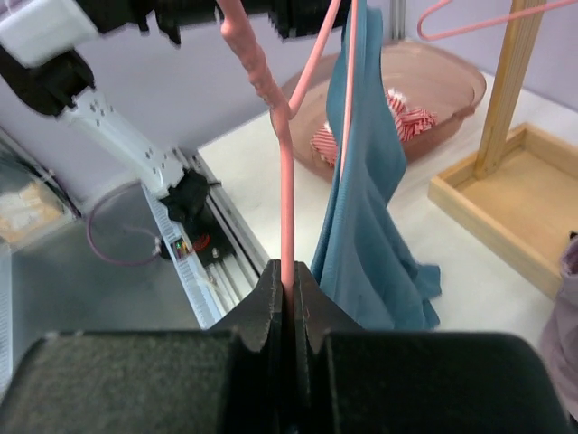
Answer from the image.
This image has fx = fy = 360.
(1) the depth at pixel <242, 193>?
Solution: 790 mm
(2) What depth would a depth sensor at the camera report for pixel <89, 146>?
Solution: 817 mm
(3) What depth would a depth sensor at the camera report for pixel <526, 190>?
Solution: 637 mm
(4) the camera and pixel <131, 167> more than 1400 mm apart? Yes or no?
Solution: No
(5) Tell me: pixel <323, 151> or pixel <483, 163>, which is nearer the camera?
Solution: Pixel <483, 163>
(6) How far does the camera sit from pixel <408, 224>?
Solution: 651 mm
